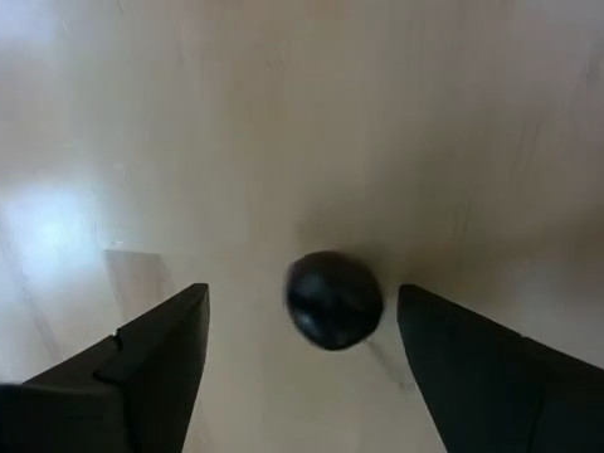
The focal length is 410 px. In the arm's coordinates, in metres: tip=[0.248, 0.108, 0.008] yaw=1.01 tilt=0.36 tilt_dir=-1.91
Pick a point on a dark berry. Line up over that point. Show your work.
Dark berry: pixel (334, 300)
Where the gripper would land: (306, 300)
Gap right in the picture ≈ 0.007 m
Gap up in the picture ≈ 0.001 m
Picture right, in the arm's axes = (cos(yaw), sin(yaw)) = (cos(1.01), sin(1.01)) = (0.532, 0.847)
Picture up, in the arm's axes = (-sin(yaw), cos(yaw)) = (-0.847, 0.532)
Move = gap right × picture right + gap up × picture up = 0.007 × (0.532, 0.847) + 0.001 × (-0.847, 0.532) = (0.003, 0.006) m
New position = tip + move = (0.248, 0.108) + (0.003, 0.006) = (0.251, 0.114) m
Distance to move = √(0.003² + 0.006²) = 0.007 m
Lined up before moving (within 0.02 m)? 0.007 < 0.02, so yes
